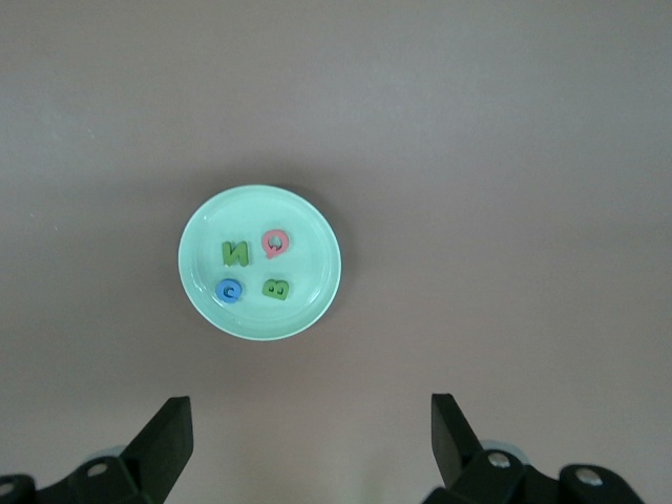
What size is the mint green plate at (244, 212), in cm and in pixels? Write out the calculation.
True span ~ 19.8 cm
Edges: (179, 262), (340, 262)
Span in the image = 340 - 179 = 161 px
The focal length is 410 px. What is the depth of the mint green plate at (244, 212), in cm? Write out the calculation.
Depth = focal length * true span / span in the image = 410 * 19.8 / 161 = 50.4 cm
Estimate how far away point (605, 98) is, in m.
0.474
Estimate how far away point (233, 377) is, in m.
0.563
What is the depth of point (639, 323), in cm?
55.3
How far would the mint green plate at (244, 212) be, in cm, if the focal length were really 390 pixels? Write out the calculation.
Depth = focal length * true span / span in the image = 390 * 19.8 / 161 = 48.0 cm
